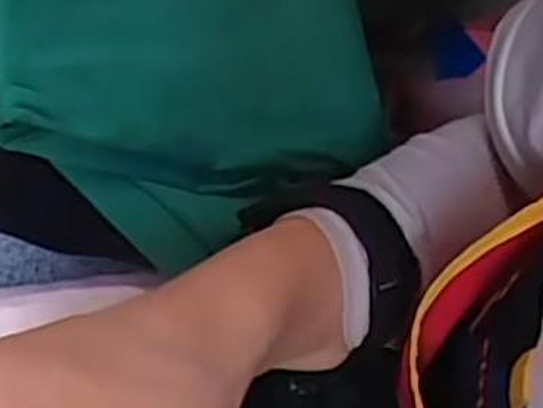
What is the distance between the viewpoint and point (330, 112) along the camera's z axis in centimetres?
37.5

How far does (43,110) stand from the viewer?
1.038 feet

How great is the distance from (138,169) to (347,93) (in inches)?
4.05

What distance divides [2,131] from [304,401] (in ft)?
0.496

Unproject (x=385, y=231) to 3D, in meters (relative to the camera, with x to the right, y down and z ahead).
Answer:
(0.038, 0.009, 0.294)

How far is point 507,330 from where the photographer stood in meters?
0.249

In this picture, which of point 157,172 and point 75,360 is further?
point 157,172

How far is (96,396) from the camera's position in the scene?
19.7 cm

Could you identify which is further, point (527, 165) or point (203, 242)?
point (203, 242)

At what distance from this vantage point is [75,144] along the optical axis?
325 mm

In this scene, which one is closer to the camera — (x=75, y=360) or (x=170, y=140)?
(x=75, y=360)

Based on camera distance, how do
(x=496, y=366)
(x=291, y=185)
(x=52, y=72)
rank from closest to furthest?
(x=496, y=366) < (x=52, y=72) < (x=291, y=185)

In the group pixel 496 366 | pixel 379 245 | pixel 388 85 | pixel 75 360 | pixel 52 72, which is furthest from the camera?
pixel 388 85

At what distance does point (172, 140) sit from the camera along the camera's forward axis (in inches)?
13.68

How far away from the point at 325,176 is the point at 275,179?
0.022 m

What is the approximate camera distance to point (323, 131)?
0.371m

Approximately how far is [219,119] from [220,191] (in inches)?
1.23

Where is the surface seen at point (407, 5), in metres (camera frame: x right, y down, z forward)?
(0.224, -0.331, 1.401)

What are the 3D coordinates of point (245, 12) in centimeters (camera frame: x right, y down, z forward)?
(-1.2, -9.1, 39.4)

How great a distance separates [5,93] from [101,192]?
0.057 m

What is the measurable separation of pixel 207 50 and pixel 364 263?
0.144 m

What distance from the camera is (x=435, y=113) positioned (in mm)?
1750

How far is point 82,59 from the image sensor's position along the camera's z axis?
13.56 inches
